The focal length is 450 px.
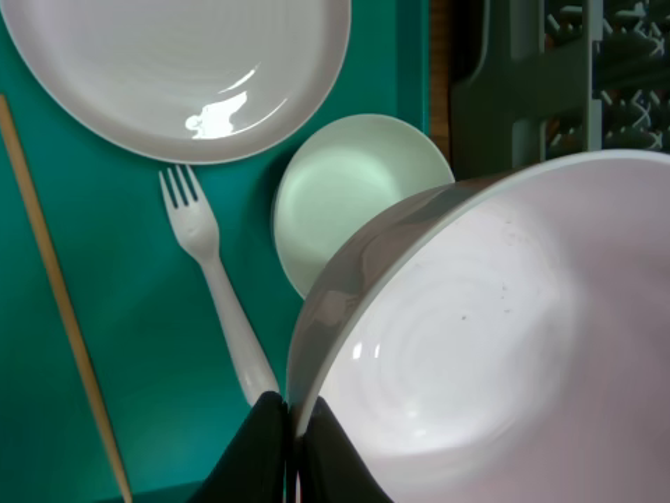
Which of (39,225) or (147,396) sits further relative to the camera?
(147,396)

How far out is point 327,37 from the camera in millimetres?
279

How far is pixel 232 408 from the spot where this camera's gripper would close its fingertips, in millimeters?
210

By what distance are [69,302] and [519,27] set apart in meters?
0.306

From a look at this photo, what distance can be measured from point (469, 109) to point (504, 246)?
215 mm

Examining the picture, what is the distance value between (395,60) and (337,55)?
0.176ft

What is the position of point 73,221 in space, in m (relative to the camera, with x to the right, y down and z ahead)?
(-0.145, -0.017, 0.239)

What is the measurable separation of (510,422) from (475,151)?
21.5cm

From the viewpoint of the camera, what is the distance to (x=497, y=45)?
0.292 meters

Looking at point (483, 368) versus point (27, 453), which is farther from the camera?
point (27, 453)

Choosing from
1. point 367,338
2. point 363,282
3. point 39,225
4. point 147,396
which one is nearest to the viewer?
point 363,282

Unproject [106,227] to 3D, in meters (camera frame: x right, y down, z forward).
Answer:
(-0.130, -0.014, 0.246)

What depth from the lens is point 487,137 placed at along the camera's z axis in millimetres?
308

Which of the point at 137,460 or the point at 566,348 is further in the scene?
the point at 137,460

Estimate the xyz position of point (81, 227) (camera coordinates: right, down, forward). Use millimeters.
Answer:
(-142, -14, 241)

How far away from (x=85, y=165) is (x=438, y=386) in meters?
0.215

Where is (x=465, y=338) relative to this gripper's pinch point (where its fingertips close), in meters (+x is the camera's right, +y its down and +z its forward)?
(0.048, -0.008, 0.044)

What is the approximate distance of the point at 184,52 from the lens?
0.828 feet

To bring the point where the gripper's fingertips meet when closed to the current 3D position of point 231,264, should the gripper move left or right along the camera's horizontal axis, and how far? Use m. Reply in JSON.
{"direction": "left", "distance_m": 0.055}

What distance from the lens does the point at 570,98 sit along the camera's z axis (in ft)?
0.834

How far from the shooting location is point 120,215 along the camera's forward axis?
0.814ft

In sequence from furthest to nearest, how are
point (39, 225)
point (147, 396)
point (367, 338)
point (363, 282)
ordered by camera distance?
point (147, 396)
point (39, 225)
point (367, 338)
point (363, 282)

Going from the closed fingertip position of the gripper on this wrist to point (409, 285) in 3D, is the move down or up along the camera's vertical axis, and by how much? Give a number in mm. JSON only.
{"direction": "up", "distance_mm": 25}

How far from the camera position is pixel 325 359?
3.04 inches

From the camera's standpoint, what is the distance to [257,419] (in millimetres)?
77

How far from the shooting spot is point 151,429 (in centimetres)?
26.6
